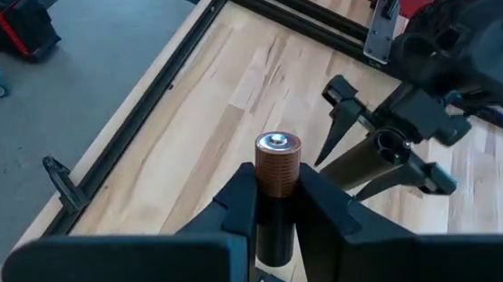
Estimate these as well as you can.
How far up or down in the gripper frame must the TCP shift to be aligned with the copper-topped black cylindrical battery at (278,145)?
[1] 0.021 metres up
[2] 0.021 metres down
[1] 0.021 metres up
